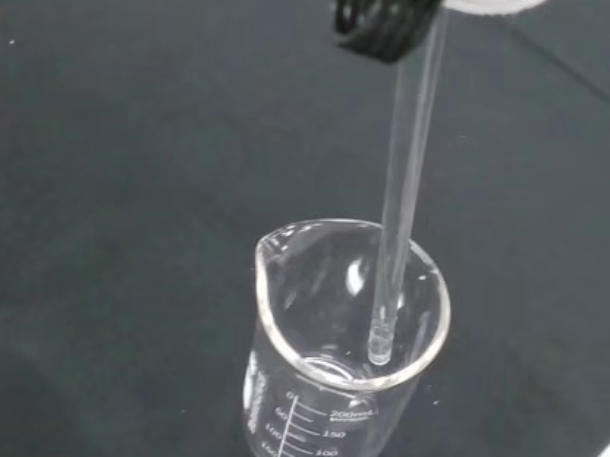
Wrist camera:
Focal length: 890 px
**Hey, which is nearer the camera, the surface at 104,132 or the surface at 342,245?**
surface at 342,245

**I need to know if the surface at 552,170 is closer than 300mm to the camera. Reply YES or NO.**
NO

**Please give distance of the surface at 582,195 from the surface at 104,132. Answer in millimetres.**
266

